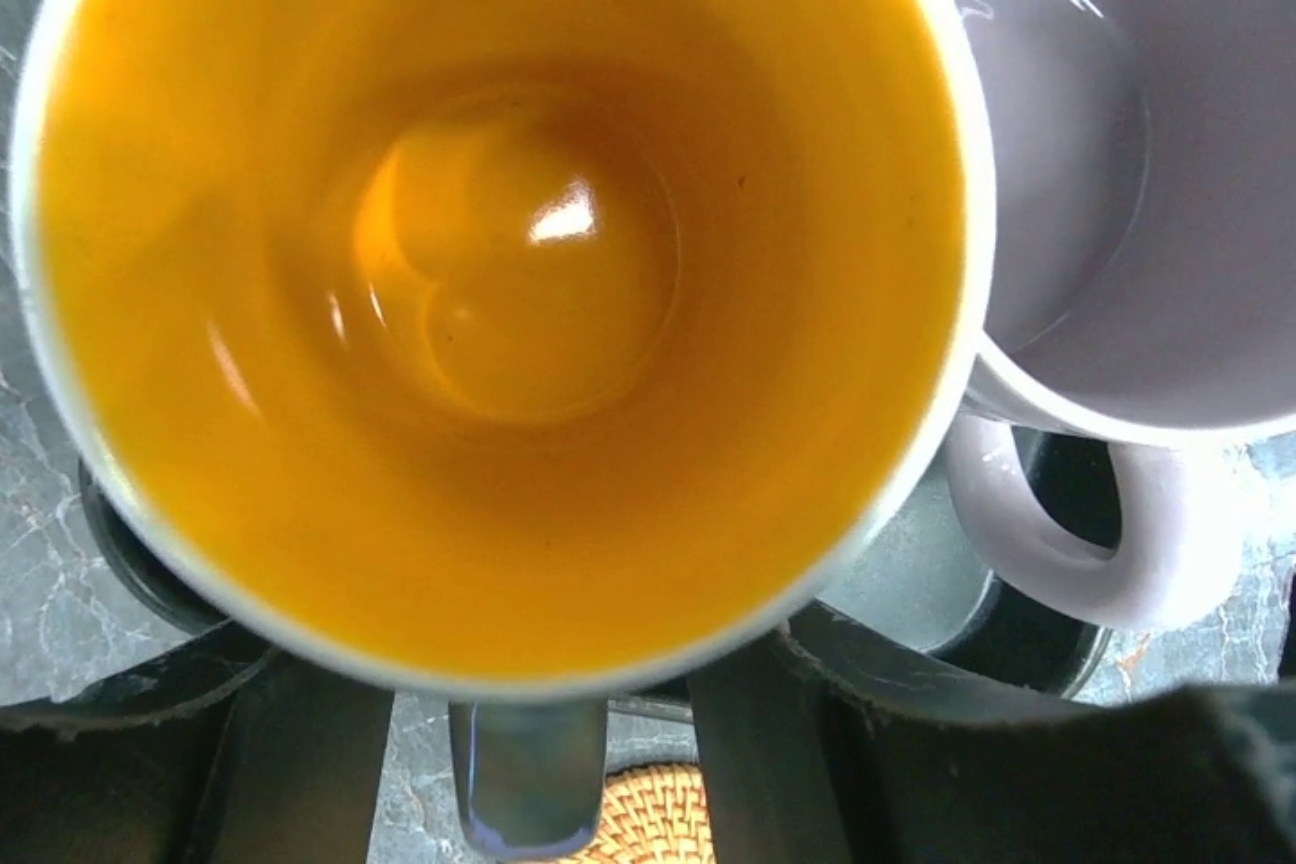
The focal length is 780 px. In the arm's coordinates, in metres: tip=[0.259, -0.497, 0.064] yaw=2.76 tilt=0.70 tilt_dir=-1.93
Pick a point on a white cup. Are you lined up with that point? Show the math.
White cup: pixel (1138, 355)
Spot straight below the gripper: (543, 475)
Gap right in the picture ≈ 0.114 m
Gap up in the picture ≈ 0.033 m
Picture right, in the arm's axes = (cos(yaw), sin(yaw)) = (cos(2.76), sin(2.76)) = (-0.928, 0.372)
Picture up, in the arm's axes = (-sin(yaw), cos(yaw)) = (-0.372, -0.928)
Move = gap right · picture right + gap up · picture up = 0.114 · (-0.928, 0.372) + 0.033 · (-0.372, -0.928) = (-0.118, 0.012) m
Goal = tip + move = (0.259, -0.497) + (-0.118, 0.012) = (0.141, -0.485) m
Length of the move = √((-0.118)² + 0.012²) = 0.119 m
Lined up (within 0.02 m)? 0.119 ≥ 0.02, so no
